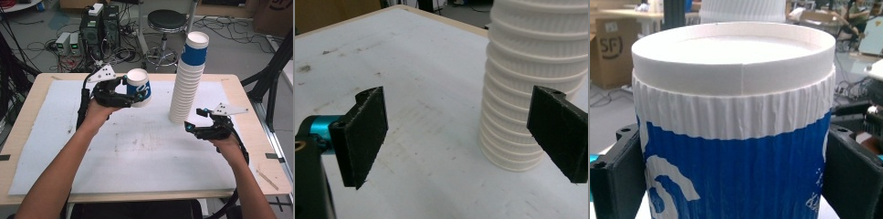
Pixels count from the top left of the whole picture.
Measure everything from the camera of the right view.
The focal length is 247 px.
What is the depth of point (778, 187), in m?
0.068
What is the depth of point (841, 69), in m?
3.404
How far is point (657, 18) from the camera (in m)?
1.885
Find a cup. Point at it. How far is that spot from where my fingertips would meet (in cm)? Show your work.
Where the fingertips would meet: pixel (729, 151), depth ≈ 11.4 cm
Cup: pixel (735, 169), depth ≈ 6.5 cm
Ahead = object depth - fingertip depth = 6.5 - 11.4 = -4.9 cm
Right of the fingertips ≈ -0.3 cm
Down from the fingertips ≈ 0.2 cm
Straight-line distance = √(ahead² + right² + down²) = √((-4.9)² + (-0.3)² + 0.2²) = 4.9 cm
